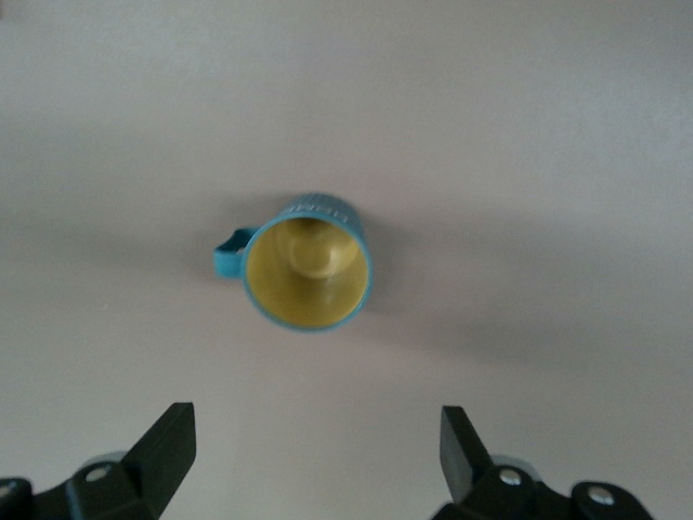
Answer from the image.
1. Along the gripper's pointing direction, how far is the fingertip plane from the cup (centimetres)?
20.4 cm
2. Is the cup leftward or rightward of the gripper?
left
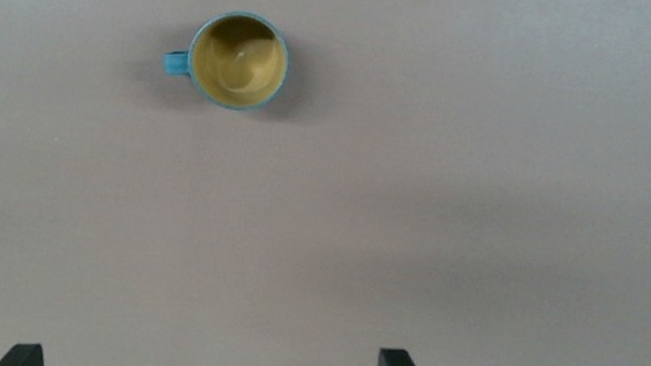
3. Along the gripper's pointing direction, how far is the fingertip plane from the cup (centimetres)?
41.6 cm
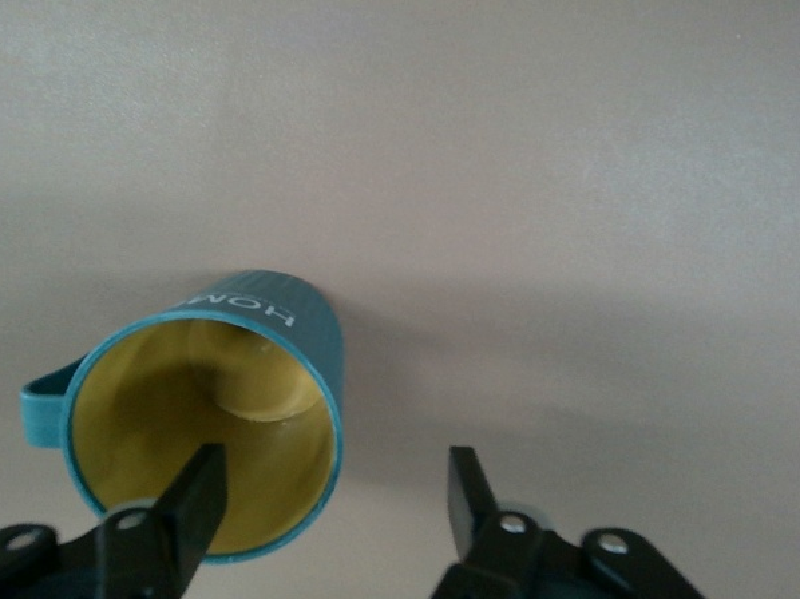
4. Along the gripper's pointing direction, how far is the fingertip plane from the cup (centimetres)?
8.4 cm
